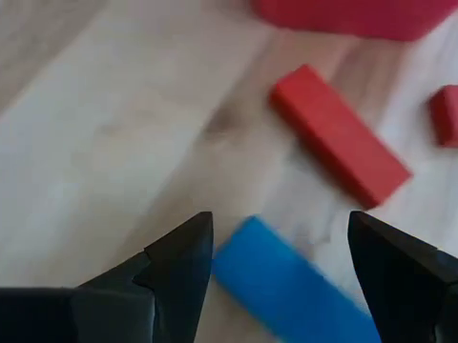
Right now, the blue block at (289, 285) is 3.0 centimetres from the gripper tips.
